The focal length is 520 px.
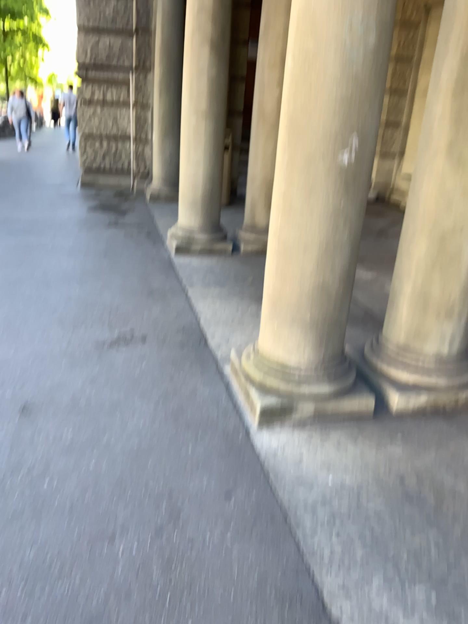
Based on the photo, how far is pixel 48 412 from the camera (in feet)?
8.07

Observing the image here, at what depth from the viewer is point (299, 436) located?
2336 mm

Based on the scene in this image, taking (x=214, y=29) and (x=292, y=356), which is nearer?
(x=292, y=356)

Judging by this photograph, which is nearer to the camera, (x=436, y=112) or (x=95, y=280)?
(x=436, y=112)

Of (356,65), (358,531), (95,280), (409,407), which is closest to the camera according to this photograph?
(358,531)

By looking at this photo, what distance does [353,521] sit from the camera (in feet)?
6.10

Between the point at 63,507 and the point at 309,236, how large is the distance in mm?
1411

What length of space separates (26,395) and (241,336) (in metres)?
1.32

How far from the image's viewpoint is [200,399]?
259cm

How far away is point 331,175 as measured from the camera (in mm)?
2098

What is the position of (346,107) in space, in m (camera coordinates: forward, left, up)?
(2.01, -0.43, 0.78)

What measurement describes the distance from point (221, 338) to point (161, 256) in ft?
6.19

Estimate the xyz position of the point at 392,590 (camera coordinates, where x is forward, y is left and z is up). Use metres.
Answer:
(1.60, -0.48, -0.86)

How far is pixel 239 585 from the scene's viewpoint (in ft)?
5.19

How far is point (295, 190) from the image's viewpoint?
216cm

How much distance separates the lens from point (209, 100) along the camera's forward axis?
15.5 feet

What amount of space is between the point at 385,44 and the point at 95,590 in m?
2.14

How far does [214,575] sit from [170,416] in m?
0.92

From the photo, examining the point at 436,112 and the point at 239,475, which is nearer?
the point at 239,475

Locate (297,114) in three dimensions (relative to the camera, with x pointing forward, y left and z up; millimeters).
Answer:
(2062, -247, 774)

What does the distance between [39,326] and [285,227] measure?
6.27ft

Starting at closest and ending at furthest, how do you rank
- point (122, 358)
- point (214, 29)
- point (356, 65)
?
1. point (356, 65)
2. point (122, 358)
3. point (214, 29)

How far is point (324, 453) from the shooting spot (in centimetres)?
222
